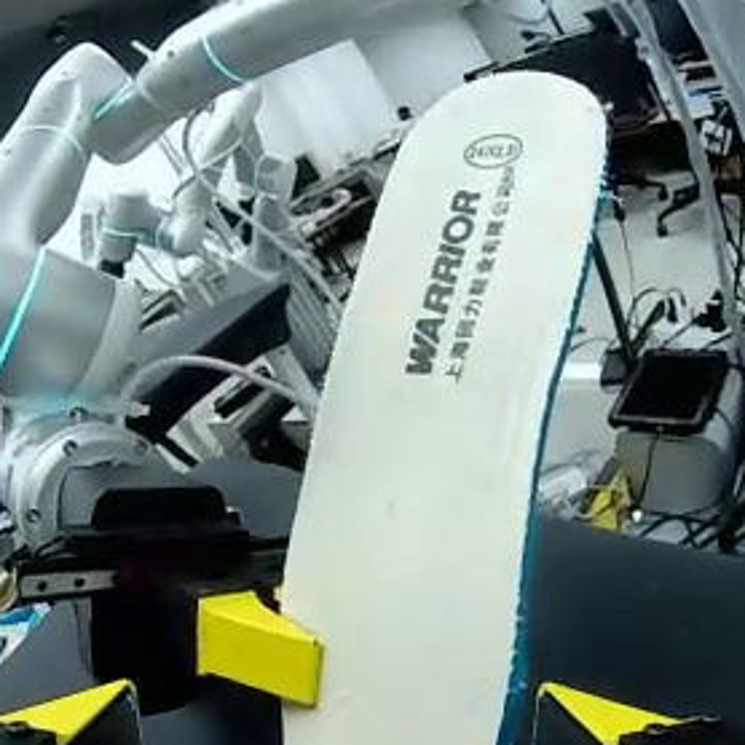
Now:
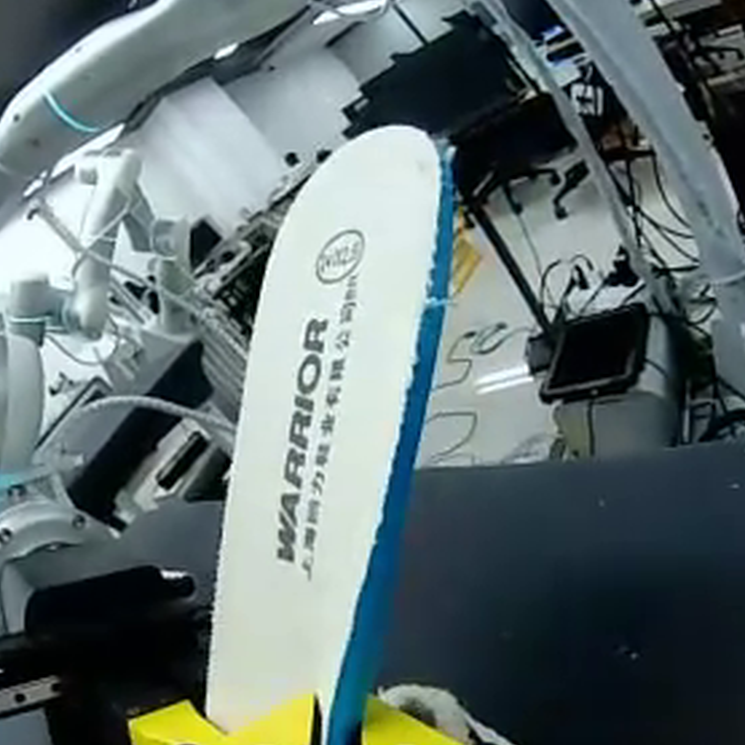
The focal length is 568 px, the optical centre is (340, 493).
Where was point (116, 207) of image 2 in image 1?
[230, 139]
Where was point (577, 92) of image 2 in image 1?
[707, 128]
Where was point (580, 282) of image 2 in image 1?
[669, 313]
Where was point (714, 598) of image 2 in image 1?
[721, 701]
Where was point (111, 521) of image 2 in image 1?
[168, 445]
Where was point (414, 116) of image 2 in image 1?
hidden
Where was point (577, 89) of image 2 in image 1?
[708, 126]
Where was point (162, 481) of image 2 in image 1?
[219, 408]
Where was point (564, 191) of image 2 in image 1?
[670, 210]
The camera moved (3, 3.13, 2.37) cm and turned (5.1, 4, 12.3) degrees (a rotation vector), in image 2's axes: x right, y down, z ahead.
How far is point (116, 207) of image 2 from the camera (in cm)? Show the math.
In image 1: (230, 139)
Lens distortion: too large to triangulate
Depth by eye: about 119.9 cm
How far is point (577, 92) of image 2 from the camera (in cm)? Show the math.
In image 1: (707, 128)
Lens distortion: too large to triangulate
Depth by eye: about 96.1 cm
